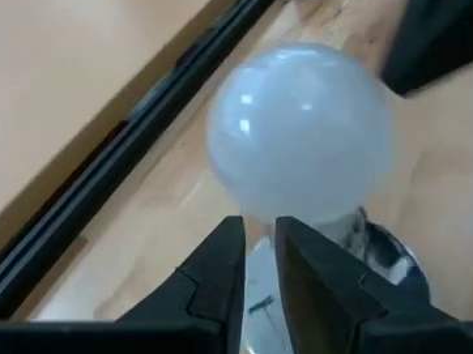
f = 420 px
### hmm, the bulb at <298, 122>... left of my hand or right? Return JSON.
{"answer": "right"}

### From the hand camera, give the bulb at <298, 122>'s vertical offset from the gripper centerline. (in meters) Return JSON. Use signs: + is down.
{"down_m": -0.026}

